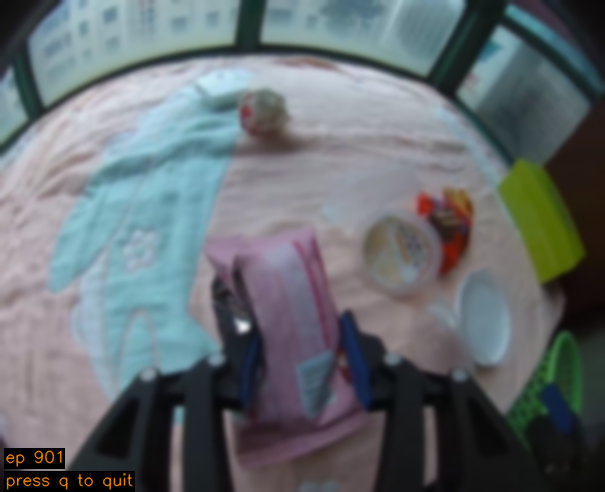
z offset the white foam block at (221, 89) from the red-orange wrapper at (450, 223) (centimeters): 4.5
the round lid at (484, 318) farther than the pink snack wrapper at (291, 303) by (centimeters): 6.5
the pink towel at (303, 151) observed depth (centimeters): 22.9
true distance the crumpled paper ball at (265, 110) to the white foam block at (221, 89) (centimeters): 11.1
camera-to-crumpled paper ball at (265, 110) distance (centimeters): 18.9
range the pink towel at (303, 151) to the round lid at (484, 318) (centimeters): 25.2
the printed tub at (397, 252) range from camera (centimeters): 16.7
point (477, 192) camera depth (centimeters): 28.2
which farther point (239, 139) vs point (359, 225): point (239, 139)
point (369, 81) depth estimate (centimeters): 38.4
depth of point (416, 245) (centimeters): 15.3
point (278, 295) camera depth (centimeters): 10.2
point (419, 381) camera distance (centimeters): 6.3
